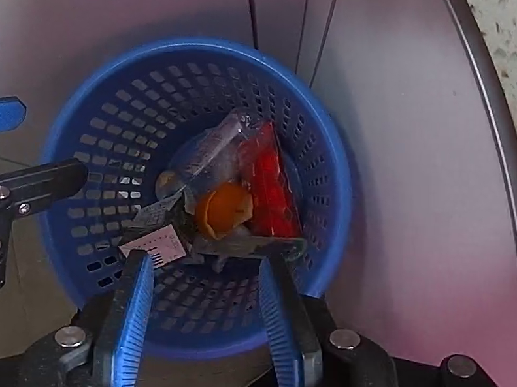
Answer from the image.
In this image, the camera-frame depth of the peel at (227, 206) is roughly 0.459 m.
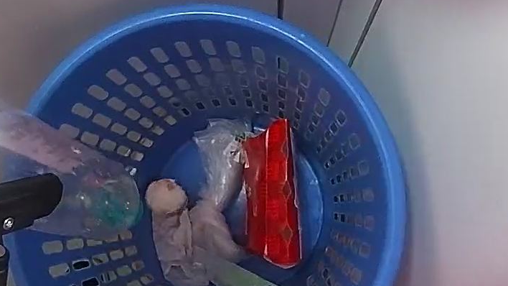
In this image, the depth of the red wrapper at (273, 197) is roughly 0.419 m.
